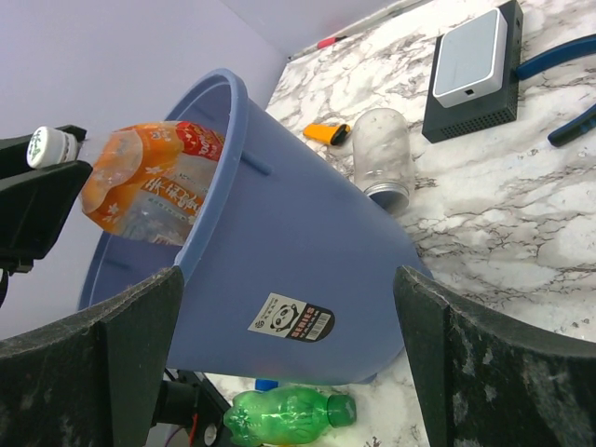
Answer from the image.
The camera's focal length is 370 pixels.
Operator: Is a leftward sweep from the image centre the one that risks meeting the white-topped box at (470, 70)?
1) yes 2) no
Robot: 2
Operator: Drag the white-topped box at (470, 70) horizontally toward the nearest side edge of the frame. Which of its sides is at the front, left or right?
1) right 2) left
Robot: 1
